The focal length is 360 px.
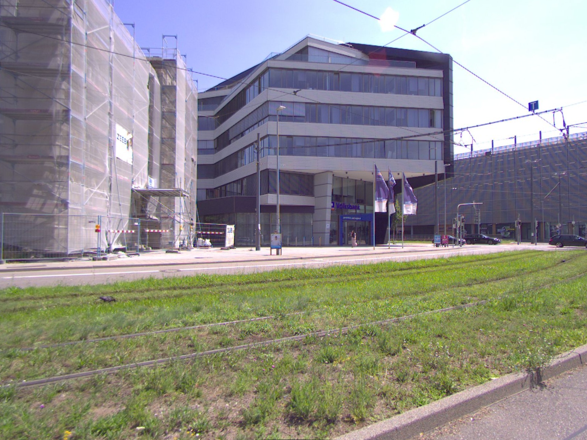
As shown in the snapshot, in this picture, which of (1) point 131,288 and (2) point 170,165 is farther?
(2) point 170,165

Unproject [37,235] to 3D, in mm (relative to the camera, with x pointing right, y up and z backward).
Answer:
(-11154, -632, -15903)

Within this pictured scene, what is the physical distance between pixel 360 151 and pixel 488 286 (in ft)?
111

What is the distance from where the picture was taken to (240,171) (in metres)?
46.2

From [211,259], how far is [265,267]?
3757 mm

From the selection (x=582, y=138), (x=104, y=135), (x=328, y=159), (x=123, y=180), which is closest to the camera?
(x=104, y=135)

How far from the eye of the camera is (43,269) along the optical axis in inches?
527

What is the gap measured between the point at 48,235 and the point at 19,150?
4.18 m

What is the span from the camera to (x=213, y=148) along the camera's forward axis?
56.9 metres

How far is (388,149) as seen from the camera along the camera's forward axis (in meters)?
42.9

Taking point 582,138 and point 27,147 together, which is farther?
point 582,138

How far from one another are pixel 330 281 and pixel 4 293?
7549 mm

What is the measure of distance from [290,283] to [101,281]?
4.97 meters

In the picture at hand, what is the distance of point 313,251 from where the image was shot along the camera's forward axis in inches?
905

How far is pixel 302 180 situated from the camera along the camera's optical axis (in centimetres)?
4241

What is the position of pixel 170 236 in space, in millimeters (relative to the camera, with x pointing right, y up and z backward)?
(-11271, -1471, -33327)

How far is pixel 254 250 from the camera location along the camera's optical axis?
78.7 feet

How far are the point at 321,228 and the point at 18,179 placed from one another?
30.0 meters

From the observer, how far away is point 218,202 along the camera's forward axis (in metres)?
43.9

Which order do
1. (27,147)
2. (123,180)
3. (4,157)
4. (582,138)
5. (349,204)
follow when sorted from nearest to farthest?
1. (4,157)
2. (27,147)
3. (123,180)
4. (349,204)
5. (582,138)

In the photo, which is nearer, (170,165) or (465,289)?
(465,289)

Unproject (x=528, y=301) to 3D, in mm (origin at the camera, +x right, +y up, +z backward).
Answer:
(4539, -1506, -6886)

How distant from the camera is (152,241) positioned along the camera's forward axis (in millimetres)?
29736
